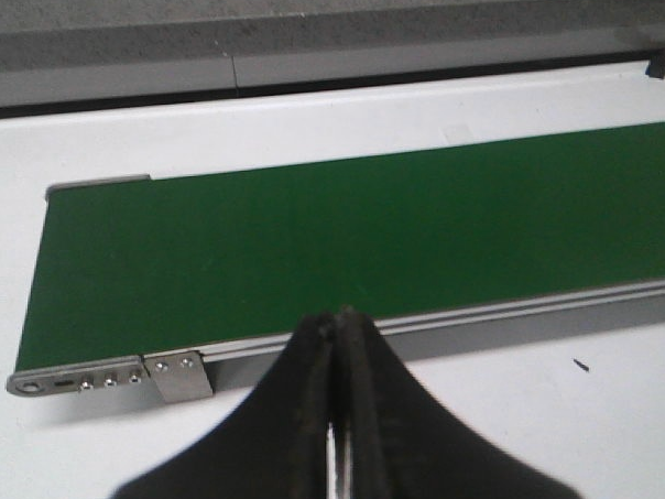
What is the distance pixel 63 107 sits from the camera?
57.4 cm

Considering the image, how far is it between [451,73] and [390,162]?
240 millimetres

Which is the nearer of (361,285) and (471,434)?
(471,434)

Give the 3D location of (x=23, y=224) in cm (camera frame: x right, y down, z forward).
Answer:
(-27.5, -2.3, 48.8)

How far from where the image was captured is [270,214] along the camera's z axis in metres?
0.411

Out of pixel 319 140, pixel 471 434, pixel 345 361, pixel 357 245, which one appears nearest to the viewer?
pixel 471 434

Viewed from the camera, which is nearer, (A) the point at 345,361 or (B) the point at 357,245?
(A) the point at 345,361

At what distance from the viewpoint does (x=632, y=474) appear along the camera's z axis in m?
0.376

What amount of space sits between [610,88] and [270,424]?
2.216ft

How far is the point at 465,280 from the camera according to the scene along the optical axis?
1.241ft

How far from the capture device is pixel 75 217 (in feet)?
1.333

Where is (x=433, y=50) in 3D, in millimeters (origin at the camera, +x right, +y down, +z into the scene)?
(111, -220, 592)

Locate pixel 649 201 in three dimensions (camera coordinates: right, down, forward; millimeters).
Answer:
(249, -38, 430)

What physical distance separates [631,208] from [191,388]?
35.7 cm

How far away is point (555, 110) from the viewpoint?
0.600 m

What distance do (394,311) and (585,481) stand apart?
0.171 meters

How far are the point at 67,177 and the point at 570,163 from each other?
456 mm

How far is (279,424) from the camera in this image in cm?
7.2

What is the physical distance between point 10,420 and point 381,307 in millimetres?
271

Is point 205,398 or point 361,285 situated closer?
point 361,285

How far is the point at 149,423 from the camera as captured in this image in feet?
1.279

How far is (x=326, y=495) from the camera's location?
0.287ft

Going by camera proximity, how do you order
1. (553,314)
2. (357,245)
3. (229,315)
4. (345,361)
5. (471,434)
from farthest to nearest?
(553,314) → (357,245) → (229,315) → (345,361) → (471,434)
